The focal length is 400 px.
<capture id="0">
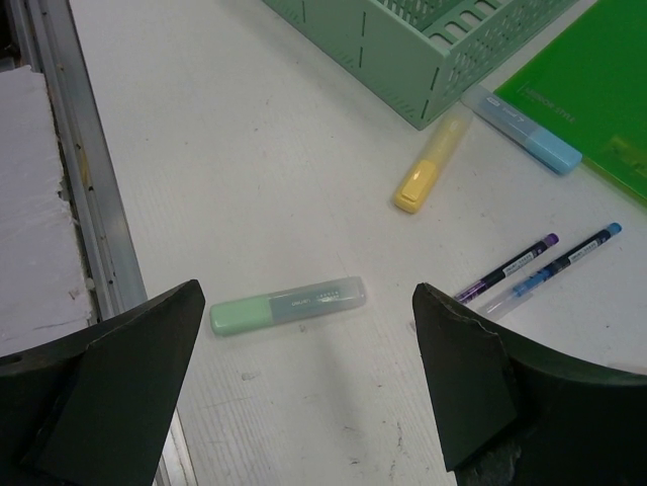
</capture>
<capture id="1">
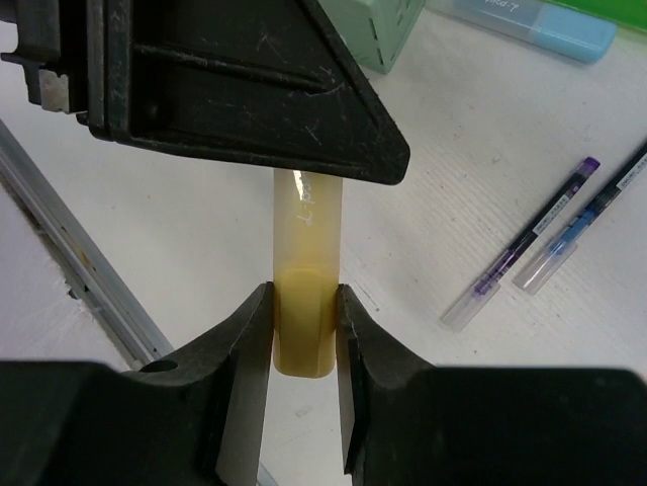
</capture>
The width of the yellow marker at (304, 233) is 2 cm.
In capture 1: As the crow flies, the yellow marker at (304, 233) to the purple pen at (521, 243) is 19 cm.
